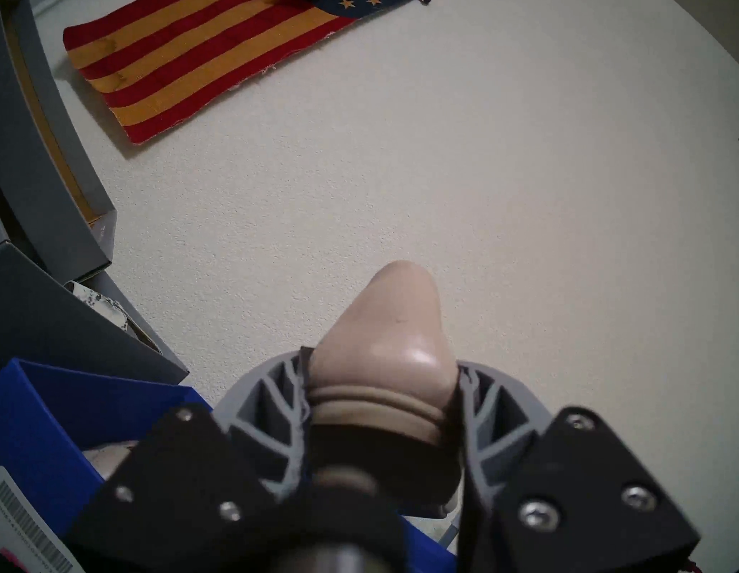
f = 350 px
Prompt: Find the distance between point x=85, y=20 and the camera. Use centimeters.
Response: 54.9

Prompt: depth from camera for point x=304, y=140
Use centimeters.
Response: 55.3

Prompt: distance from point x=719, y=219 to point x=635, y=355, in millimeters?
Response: 506

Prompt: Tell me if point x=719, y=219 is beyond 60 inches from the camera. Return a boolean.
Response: false

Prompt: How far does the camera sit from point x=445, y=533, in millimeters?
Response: 402

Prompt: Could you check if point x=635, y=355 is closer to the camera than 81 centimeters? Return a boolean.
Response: true

